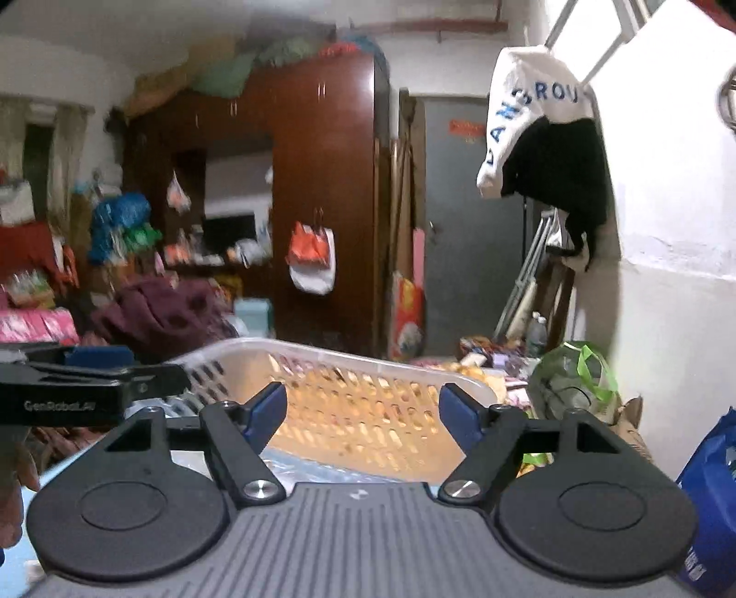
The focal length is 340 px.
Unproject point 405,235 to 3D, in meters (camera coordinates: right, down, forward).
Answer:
(0.312, -0.553, 2.627)

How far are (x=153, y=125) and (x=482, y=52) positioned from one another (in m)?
3.175

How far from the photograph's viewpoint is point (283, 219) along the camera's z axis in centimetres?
246.7

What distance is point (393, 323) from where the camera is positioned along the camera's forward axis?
101.93 inches

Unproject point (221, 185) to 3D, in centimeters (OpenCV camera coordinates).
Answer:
(-142.1, -120.1, 303.3)

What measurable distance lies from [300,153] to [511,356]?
1987 mm

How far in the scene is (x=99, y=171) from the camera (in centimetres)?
264.5

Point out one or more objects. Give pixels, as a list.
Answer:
- green bag (575,382)
- blue bag (709,497)

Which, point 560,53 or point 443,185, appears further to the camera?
point 443,185

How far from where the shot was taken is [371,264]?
7.781 ft

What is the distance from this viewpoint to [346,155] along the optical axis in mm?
2259

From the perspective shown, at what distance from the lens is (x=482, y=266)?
2.512m

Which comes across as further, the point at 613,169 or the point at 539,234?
the point at 539,234

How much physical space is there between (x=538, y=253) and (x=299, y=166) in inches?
68.63

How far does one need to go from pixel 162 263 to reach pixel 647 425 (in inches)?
134.64

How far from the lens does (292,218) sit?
2447 millimetres

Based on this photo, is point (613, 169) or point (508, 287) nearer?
point (613, 169)

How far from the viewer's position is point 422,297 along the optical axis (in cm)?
260.5
